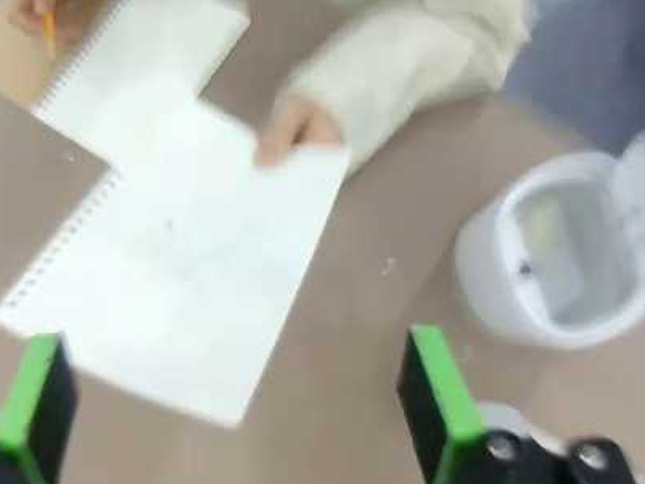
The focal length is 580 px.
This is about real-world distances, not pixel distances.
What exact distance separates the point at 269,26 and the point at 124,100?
0.167 m

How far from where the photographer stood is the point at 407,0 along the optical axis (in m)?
0.530

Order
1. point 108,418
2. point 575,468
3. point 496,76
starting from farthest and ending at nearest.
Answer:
1. point 496,76
2. point 108,418
3. point 575,468

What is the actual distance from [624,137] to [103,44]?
145.5 centimetres

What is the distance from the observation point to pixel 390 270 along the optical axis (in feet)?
1.756

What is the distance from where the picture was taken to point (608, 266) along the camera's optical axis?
1.466 feet

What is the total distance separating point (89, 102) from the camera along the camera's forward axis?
550mm

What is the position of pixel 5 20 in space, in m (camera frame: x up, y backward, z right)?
(0.250, -0.564, -0.360)

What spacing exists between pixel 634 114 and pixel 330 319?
1418mm

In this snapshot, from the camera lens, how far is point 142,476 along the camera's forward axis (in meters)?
0.498

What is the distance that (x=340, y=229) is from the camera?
53.9cm

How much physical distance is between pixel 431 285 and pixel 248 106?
0.244 m

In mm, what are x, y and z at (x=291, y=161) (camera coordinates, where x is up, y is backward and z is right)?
(61, -445, -23)

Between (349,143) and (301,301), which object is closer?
(349,143)

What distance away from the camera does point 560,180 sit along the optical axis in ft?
1.405

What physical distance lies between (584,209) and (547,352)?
149 millimetres

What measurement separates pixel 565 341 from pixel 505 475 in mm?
340

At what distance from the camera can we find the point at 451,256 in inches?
21.20

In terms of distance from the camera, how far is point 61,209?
1.747 ft

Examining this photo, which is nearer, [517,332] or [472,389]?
[517,332]

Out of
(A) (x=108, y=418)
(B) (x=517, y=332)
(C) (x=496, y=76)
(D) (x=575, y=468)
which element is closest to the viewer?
(D) (x=575, y=468)

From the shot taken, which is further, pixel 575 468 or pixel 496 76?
pixel 496 76

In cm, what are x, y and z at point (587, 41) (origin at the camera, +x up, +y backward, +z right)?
(58.7, -155.6, 80.3)
